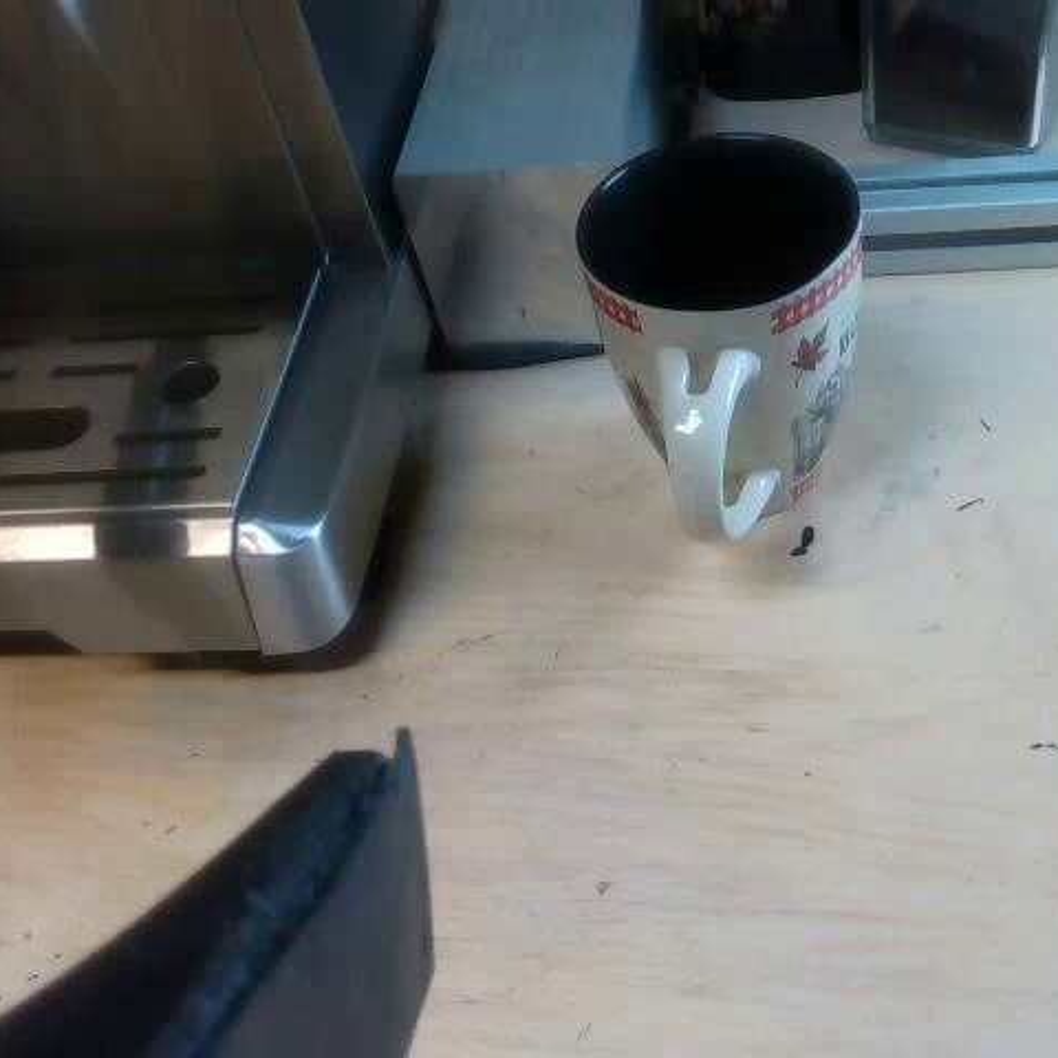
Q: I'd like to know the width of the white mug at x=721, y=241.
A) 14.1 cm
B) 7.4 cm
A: B) 7.4 cm
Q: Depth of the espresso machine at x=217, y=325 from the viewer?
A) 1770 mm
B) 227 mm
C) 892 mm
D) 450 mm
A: D) 450 mm
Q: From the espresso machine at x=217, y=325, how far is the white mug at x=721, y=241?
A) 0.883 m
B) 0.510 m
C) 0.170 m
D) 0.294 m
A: C) 0.170 m
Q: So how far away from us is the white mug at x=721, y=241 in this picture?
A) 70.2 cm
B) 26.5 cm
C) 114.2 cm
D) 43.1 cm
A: D) 43.1 cm
